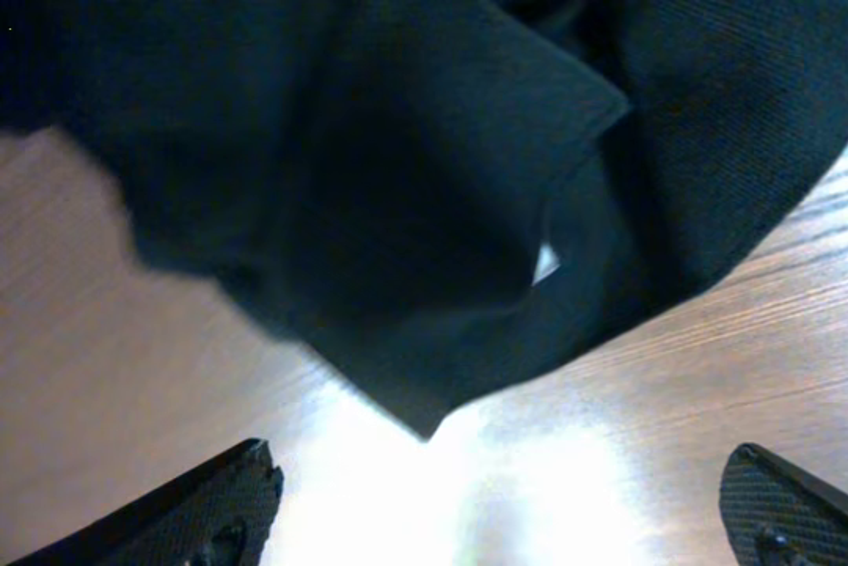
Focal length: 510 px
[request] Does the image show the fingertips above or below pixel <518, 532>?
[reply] Above.
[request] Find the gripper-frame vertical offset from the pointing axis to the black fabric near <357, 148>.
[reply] 4.1 cm up.
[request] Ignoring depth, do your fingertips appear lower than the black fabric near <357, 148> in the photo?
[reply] Yes.
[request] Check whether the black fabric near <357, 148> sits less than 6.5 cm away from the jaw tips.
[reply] No.
